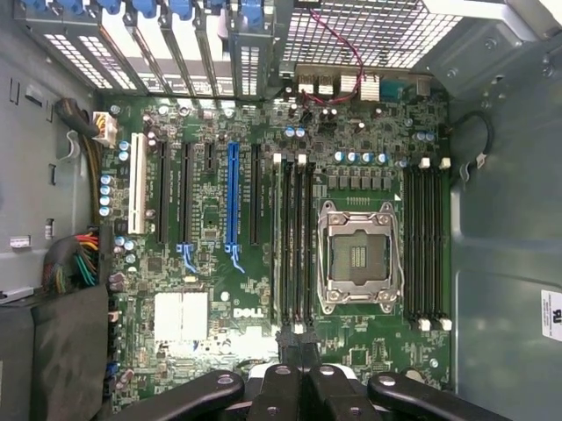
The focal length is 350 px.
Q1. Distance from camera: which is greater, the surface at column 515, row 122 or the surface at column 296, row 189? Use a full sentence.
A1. Of the pair the surface at column 515, row 122 and the surface at column 296, row 189, the one farther out is the surface at column 296, row 189.

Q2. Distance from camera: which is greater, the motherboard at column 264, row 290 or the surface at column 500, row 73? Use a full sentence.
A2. Of the pair the motherboard at column 264, row 290 and the surface at column 500, row 73, the one farther out is the motherboard at column 264, row 290.

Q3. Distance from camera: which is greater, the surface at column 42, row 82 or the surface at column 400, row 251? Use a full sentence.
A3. Of the pair the surface at column 42, row 82 and the surface at column 400, row 251, the one farther out is the surface at column 400, row 251.

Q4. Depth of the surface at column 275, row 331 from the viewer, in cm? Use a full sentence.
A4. The distance from the camera to the surface at column 275, row 331 is 31.0 cm.

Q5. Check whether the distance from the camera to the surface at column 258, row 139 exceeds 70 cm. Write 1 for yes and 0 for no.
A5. 0

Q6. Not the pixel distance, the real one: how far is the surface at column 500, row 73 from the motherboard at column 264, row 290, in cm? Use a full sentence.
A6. The vector from the surface at column 500, row 73 to the motherboard at column 264, row 290 has a length of 24.9 cm.

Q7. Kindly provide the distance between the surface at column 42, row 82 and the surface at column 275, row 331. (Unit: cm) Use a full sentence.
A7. The distance separating the surface at column 42, row 82 and the surface at column 275, row 331 is roughly 26.0 cm.

